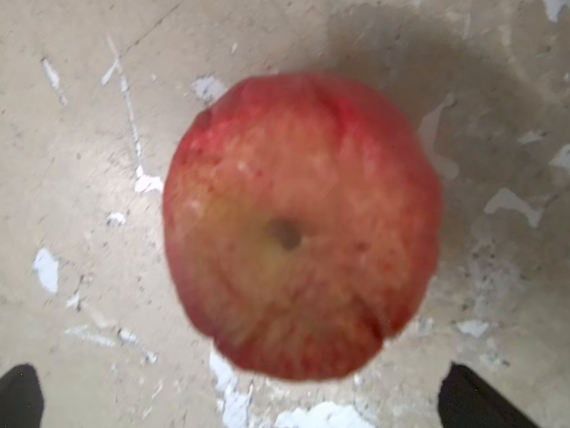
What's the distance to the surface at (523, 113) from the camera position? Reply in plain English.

The surface at (523, 113) sits 13.1 centimeters from the camera.

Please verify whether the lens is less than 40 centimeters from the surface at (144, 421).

Yes.

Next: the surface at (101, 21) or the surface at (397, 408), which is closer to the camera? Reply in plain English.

The nearer to the camera, of the surface at (101, 21) and the surface at (397, 408), is the surface at (101, 21).

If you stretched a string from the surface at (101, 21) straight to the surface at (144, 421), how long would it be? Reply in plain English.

The estimated distance from the surface at (144, 421) to the surface at (101, 21) is 14.8 centimeters.

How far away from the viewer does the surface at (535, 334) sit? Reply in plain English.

In this image, the depth of the surface at (535, 334) is roughly 14.8 centimeters.

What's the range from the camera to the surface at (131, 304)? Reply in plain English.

The distance between the camera and the surface at (131, 304) comes out to 16.3 centimeters.

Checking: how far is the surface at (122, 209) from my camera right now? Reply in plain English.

In camera coordinates, the surface at (122, 209) has a depth of 15.4 centimeters.

